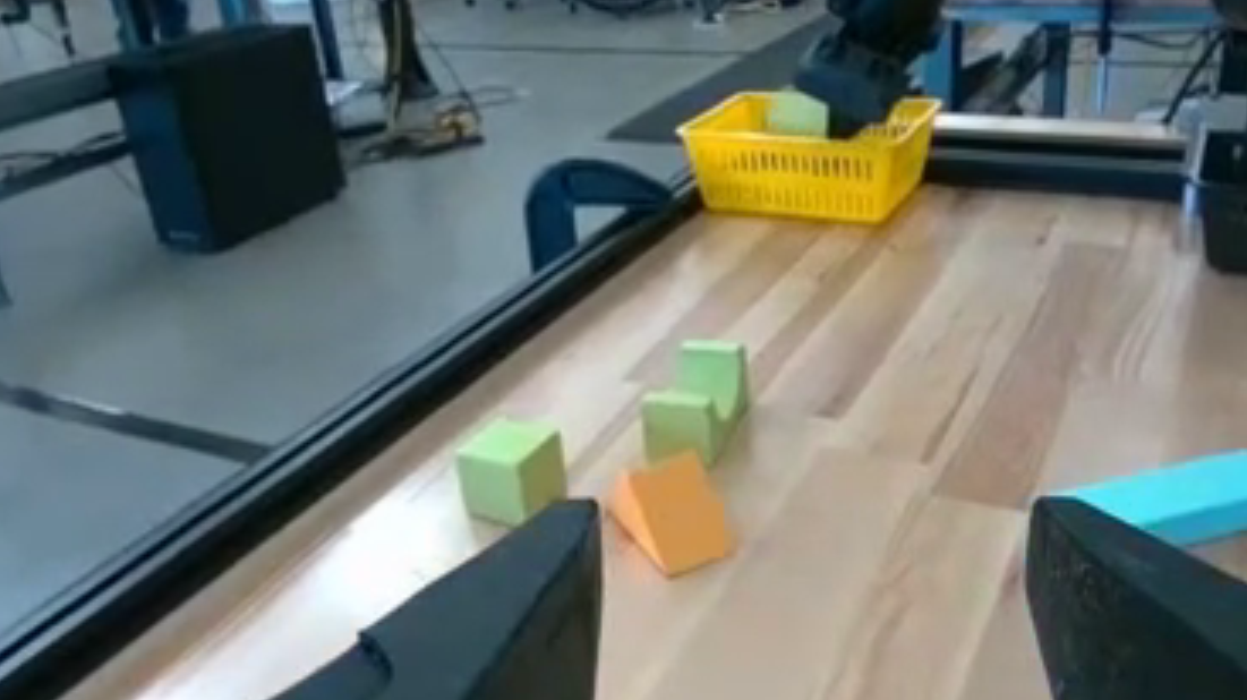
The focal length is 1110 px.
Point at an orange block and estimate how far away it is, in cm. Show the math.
Position in the image: (667, 508)
Edge pixels: (651, 469), (691, 570)
Span in pixels = √((691 - 651)² + (570 - 469)²) = 109 px
Real span ≈ 4.0 cm
Depth = focal length · real span / span in pixels = 1110 · 4.0 / 109 = 40.7 cm
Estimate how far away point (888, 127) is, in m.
0.720
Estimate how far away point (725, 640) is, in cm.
36.0
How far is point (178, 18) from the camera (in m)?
3.538
